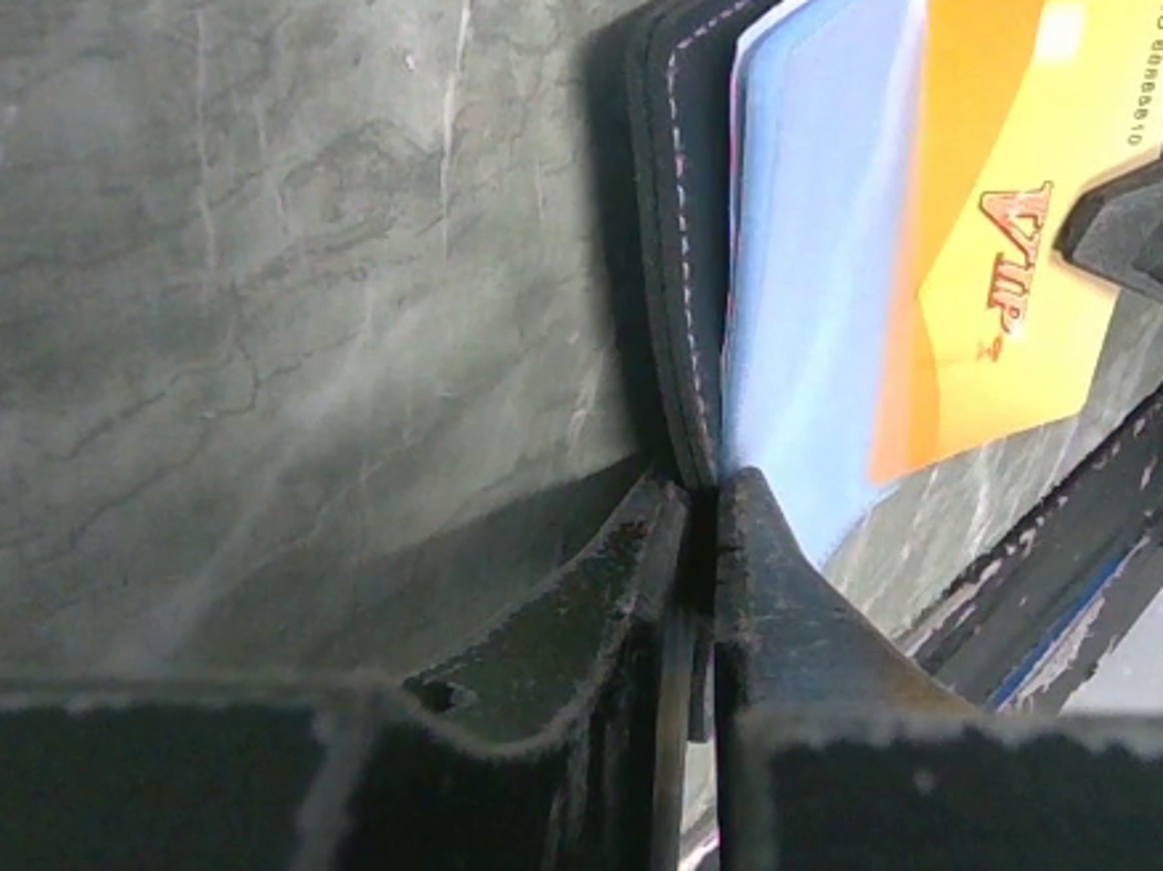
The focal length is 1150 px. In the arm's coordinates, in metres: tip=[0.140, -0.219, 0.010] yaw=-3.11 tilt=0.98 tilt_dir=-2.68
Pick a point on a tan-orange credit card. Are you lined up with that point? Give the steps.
Tan-orange credit card: pixel (1052, 35)
Spot straight below the gripper: (667, 464)
Gap right in the picture ≈ 0.068 m
Gap up in the picture ≈ 0.046 m
Picture right, in the arm's axes = (cos(yaw), sin(yaw)) = (cos(-3.11), sin(-3.11)) = (-1.000, -0.032)
Picture up, in the arm's axes = (-sin(yaw), cos(yaw)) = (0.032, -1.000)
Move = gap right * picture right + gap up * picture up = 0.068 * (-1.000, -0.032) + 0.046 * (0.032, -1.000) = (-0.067, -0.048) m
Target = tip + move = (0.140, -0.219) + (-0.067, -0.048) = (0.073, -0.267) m
Length of the move = sqrt((-0.067)^2 + (-0.048)^2) = 0.082 m
Lined up (within 0.02 m)? 0.082 >= 0.02, so no
